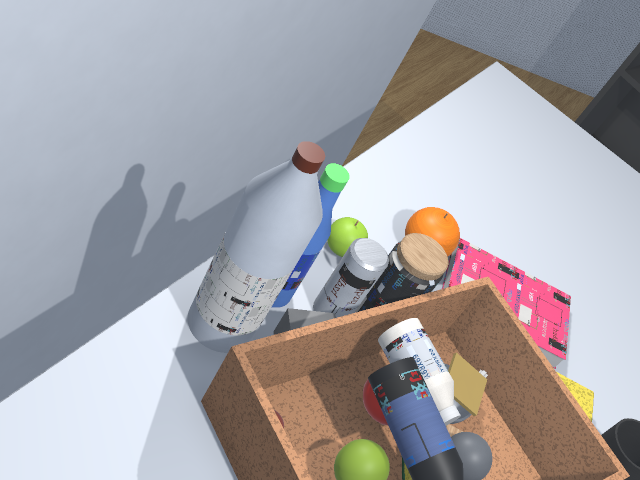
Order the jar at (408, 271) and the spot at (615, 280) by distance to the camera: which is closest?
The jar at (408, 271).

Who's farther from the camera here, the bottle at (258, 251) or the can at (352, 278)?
The can.

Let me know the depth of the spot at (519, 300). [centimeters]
Approximately 123.6 cm.

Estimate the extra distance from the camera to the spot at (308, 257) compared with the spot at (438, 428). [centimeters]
Approximately 13.2 cm.

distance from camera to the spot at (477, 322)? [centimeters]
Approximately 111.4 cm.

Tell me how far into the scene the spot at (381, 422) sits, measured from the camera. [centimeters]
Approximately 99.5 cm.

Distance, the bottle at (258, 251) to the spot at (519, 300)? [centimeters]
Approximately 52.6 cm.

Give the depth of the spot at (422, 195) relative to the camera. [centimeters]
Approximately 135.2 cm.

